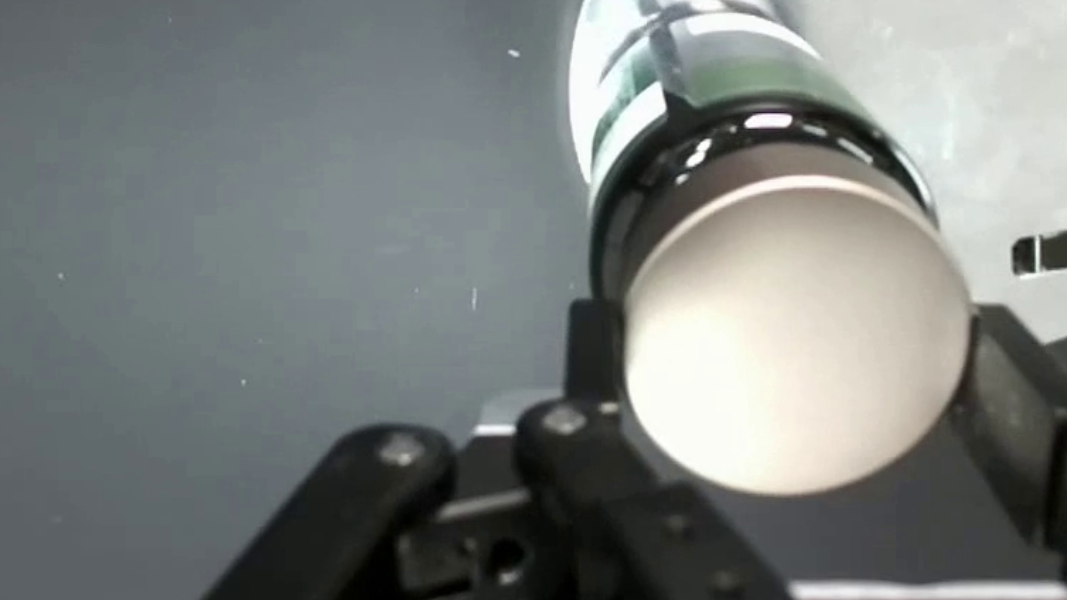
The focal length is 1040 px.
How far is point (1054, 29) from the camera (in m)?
0.263
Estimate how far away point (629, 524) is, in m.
0.096
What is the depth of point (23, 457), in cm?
32.6
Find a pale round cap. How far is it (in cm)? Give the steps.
Location: (800, 307)
Edge pixels: (650, 246), (942, 411)
Size in pixels = sqrt((942 - 650)^2 + (411 - 246)^2) = 335 px
True size ≈ 5.3 cm
Distance from the camera = focal length * true size / size in pixels = 1040 * 5.3 / 335 = 16.5 cm
